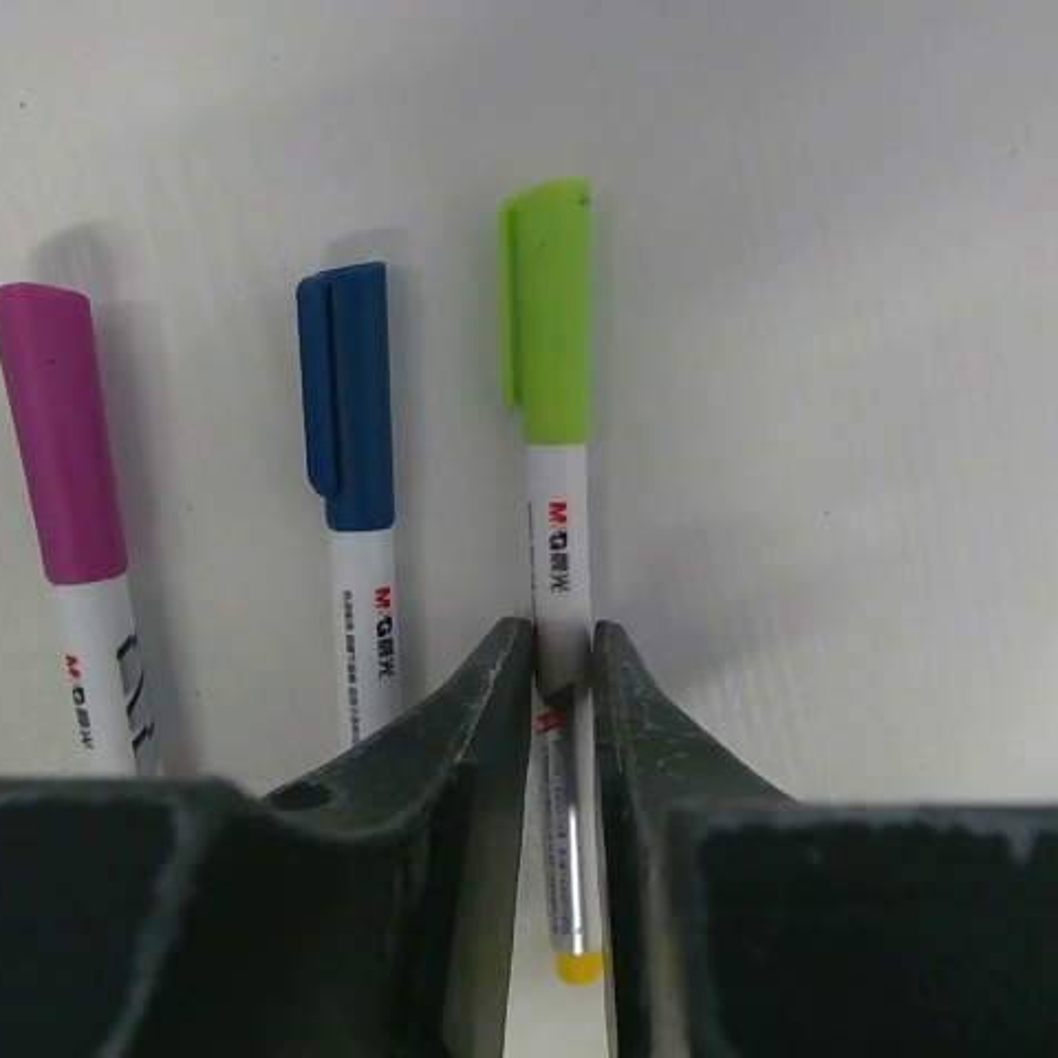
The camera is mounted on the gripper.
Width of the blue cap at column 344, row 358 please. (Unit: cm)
1.3 centimeters.
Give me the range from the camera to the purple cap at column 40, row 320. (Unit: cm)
11.7 centimeters.
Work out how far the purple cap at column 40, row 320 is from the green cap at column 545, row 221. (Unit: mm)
72 millimeters.
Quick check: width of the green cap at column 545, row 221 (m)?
0.013 meters.
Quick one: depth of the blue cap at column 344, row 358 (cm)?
13.0 centimeters.
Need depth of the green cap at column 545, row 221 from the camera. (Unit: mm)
131 millimeters.
